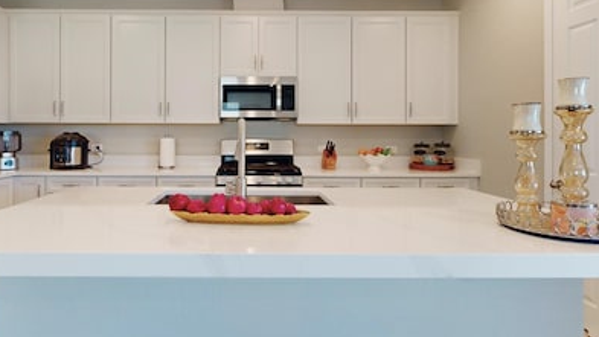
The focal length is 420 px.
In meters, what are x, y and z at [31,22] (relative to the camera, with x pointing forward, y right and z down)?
(3.39, -2.42, -1.32)

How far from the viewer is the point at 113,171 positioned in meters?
3.43

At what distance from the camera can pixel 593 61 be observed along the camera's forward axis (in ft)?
8.30

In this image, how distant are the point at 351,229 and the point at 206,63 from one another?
9.08ft

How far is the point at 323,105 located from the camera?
3.87 metres

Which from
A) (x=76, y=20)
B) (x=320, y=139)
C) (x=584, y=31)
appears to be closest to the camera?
(x=584, y=31)

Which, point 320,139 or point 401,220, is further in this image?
point 320,139

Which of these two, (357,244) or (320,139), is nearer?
(357,244)

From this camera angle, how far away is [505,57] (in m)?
3.33

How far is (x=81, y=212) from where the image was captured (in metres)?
1.49

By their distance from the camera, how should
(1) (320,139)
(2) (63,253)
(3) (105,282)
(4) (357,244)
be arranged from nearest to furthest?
(2) (63,253) < (4) (357,244) < (3) (105,282) < (1) (320,139)

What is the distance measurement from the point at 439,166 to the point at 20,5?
4.24 m

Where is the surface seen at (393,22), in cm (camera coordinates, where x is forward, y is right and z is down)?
(387, 85, -136)

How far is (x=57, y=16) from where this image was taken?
134 inches

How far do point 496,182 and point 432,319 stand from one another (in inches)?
89.8

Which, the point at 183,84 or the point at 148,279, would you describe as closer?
the point at 148,279

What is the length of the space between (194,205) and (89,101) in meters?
2.79

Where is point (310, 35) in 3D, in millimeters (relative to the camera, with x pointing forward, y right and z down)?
(3774, 84, -1226)

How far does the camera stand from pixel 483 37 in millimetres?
3563

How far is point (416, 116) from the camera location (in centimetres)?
401

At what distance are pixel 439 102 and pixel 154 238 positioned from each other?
3.41 m

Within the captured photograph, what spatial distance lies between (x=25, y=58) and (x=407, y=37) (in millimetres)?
3504

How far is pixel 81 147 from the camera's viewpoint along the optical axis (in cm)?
353
